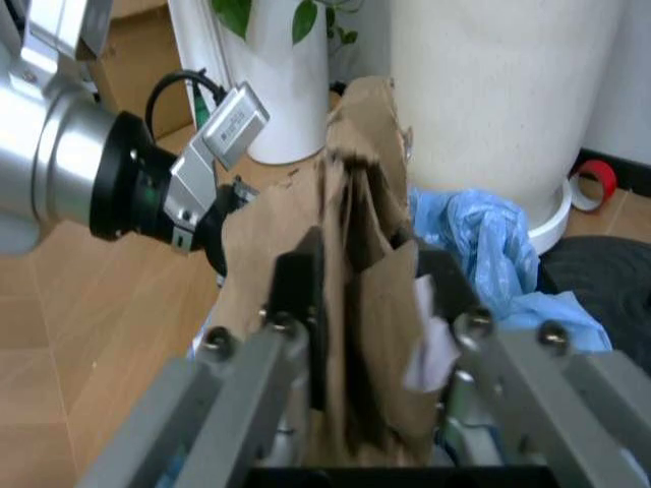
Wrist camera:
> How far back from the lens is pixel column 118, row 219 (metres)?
0.222
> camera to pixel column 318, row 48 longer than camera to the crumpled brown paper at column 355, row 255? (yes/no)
Yes.
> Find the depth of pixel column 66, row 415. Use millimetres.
678
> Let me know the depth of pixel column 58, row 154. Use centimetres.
20.0
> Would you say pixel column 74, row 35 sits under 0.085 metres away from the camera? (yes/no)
No.
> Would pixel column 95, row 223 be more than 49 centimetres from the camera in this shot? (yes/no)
No.
